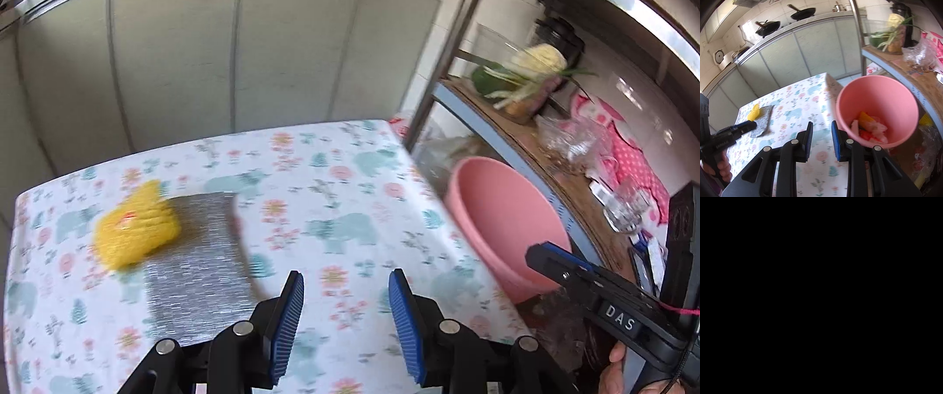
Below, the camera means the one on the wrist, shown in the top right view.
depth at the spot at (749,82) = 0.88 m
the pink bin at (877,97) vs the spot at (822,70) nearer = the pink bin at (877,97)
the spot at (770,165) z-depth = 0.05 m
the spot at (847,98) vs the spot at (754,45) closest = the spot at (847,98)
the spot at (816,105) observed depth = 0.26 m
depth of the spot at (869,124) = 0.30 m
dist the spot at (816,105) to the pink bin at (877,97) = 0.22 m
